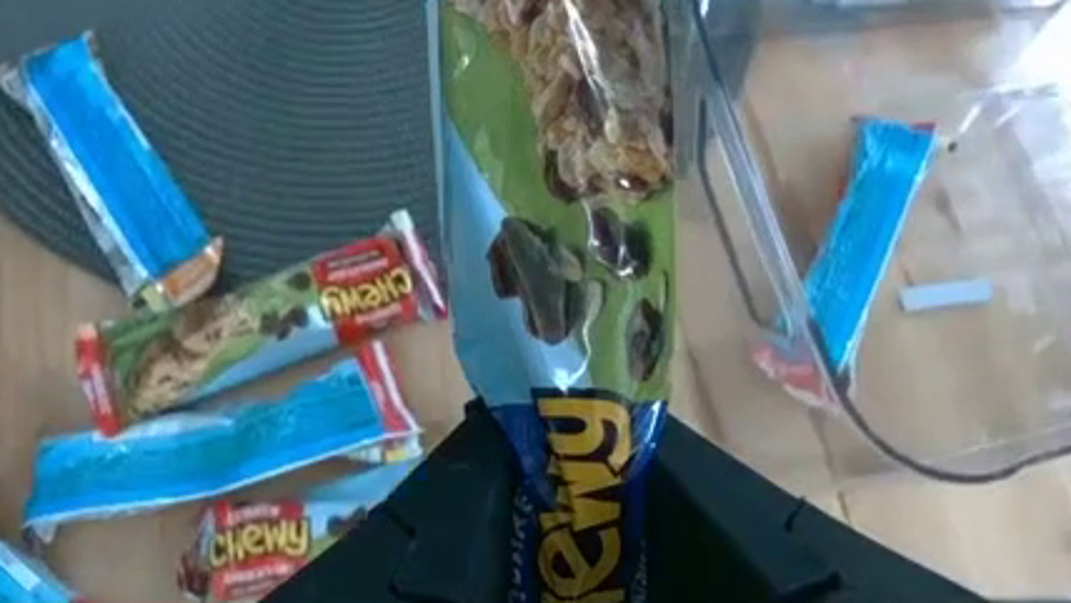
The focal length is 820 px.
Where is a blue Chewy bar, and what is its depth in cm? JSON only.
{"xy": [894, 151], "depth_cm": 31.1}
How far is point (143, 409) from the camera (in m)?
0.264
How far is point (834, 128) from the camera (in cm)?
34.8
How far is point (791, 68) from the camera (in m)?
0.358
